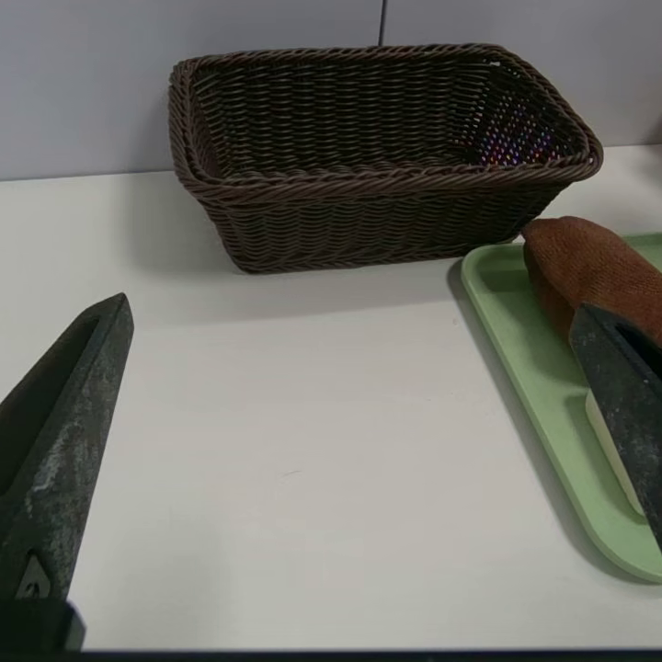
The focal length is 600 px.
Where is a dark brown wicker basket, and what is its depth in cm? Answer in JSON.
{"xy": [376, 154], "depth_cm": 56.2}
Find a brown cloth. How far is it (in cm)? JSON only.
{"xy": [588, 269], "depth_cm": 37.8}
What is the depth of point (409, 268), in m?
0.469
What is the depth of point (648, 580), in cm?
29.7
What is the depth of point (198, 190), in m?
0.368
